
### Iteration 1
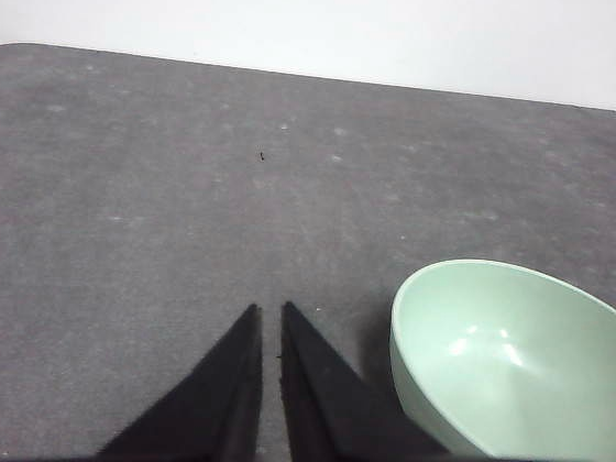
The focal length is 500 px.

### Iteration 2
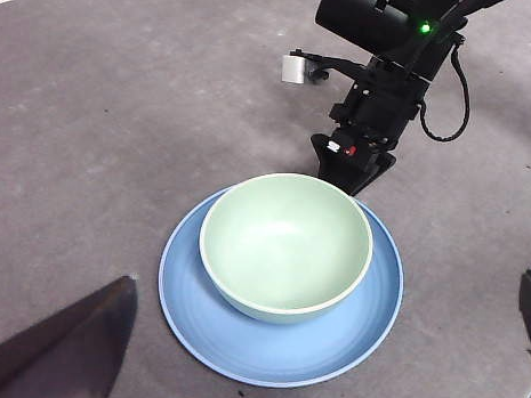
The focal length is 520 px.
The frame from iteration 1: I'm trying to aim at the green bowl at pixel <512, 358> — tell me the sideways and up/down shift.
right by 137 mm / down by 117 mm

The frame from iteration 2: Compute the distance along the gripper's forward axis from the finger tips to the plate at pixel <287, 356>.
roughly 221 mm

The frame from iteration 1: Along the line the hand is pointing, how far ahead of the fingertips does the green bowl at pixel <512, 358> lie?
roughly 135 mm

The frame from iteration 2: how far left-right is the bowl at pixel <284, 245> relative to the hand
left by 43 mm

